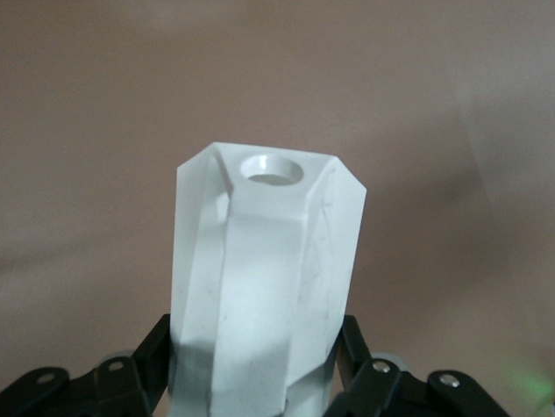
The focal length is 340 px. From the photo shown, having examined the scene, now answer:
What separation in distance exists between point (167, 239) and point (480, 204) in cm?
57.2

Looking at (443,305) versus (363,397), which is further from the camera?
(443,305)

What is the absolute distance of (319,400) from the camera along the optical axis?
12.6 cm

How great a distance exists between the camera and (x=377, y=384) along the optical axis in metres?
0.100

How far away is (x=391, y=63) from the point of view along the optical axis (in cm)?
60.7

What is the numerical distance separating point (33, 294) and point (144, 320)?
0.141m

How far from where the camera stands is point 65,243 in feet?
1.464

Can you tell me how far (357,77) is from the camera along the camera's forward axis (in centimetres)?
58.5

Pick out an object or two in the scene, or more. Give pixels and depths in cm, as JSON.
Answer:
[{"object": "cup", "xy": [263, 279], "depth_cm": 9.9}]

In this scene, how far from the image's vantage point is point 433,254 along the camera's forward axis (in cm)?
61.1

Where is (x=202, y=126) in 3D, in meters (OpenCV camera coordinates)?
(-0.112, -0.121, 0.506)

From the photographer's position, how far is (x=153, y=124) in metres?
0.486

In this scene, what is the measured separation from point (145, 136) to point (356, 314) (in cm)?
43.0

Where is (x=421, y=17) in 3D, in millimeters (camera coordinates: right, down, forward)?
(268, -354, 630)

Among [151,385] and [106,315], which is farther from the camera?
[106,315]

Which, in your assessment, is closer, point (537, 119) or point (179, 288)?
point (179, 288)

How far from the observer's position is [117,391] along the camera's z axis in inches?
3.65

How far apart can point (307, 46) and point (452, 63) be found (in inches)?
11.78
